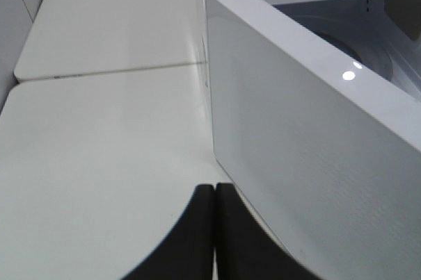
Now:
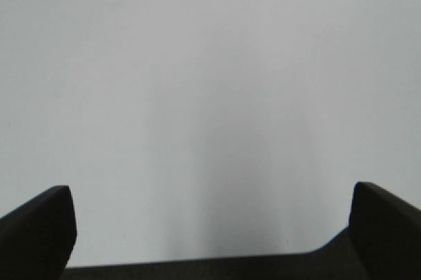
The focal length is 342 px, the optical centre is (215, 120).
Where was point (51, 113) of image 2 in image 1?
out of view
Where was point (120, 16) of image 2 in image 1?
[117, 234]
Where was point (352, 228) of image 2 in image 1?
on the gripper
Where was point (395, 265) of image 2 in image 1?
on the gripper
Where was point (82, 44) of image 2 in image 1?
[78, 270]
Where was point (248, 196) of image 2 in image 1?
out of view
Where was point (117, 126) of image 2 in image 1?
out of view
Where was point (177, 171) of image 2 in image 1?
out of view
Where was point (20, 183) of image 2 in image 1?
out of view
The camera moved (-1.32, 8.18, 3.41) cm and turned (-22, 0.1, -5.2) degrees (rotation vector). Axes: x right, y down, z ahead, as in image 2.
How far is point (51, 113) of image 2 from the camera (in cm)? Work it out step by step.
In image 1: out of view, so can't triangulate
Depth ≈ 36.2 cm
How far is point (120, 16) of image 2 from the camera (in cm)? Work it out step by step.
In image 1: (117, 234)
Lens distortion: small
With the camera's turn undone = (117, 234) rotated by (22, -0.1, 5.2) degrees = (117, 90)
Disparity in y = 90 - 16 = 74 px
Pixels from centre = 90 - 120 = -30 px
Depth = (focal length × move down - pixels from centre × move ahead) / disparity = (342 × 8.18 - (-30) × 3.41) / 74 = (2797.56 - (-102.3)) / 74 = 2899.86 / 74 = 39.2 cm
